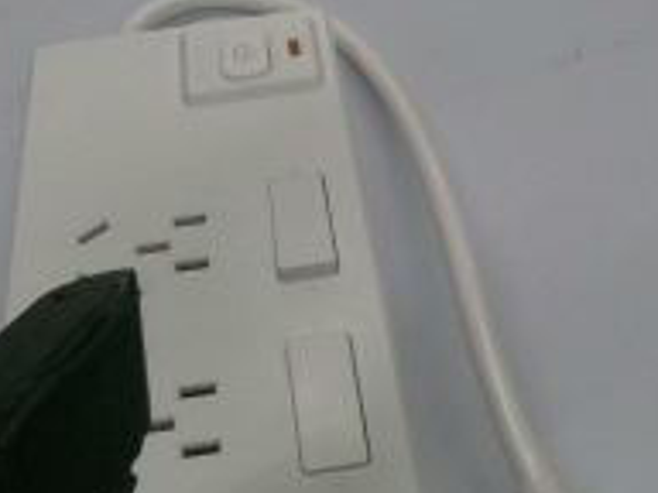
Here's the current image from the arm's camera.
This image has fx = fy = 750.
Which of the spot at (x=505, y=299) and the spot at (x=474, y=354) is at the greater distance from the camera?
a: the spot at (x=505, y=299)
b: the spot at (x=474, y=354)
a
Does the camera see the spot at (x=460, y=241) at a greater distance than the spot at (x=375, y=436)?
a: No
b: Yes
b
The spot at (x=59, y=220) nearer to the lens than the spot at (x=512, y=32)?
a: No
b: Yes
b
